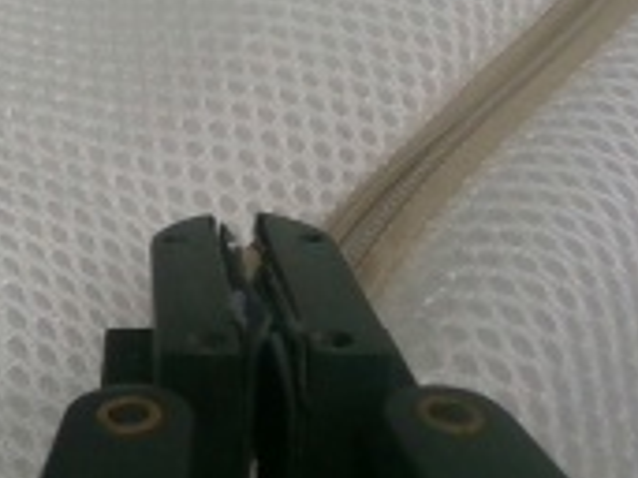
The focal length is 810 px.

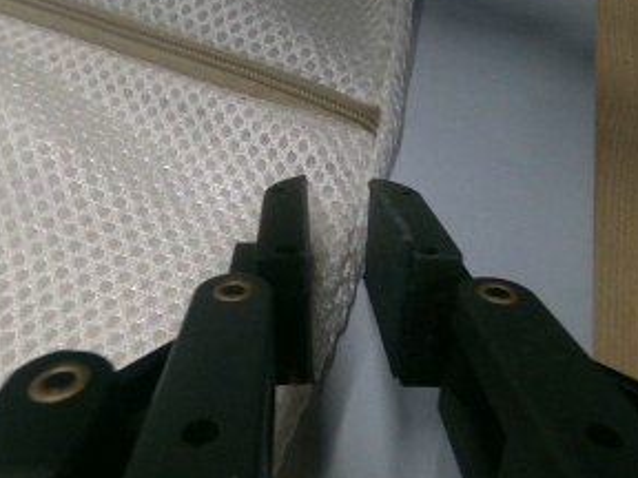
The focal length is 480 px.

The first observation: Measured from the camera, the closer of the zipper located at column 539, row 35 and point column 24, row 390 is point column 24, row 390.
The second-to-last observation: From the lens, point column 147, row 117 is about 0.127 meters away.
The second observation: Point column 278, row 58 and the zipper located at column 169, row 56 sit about 0.028 meters from each other.
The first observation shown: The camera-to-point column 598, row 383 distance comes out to 0.122 meters.
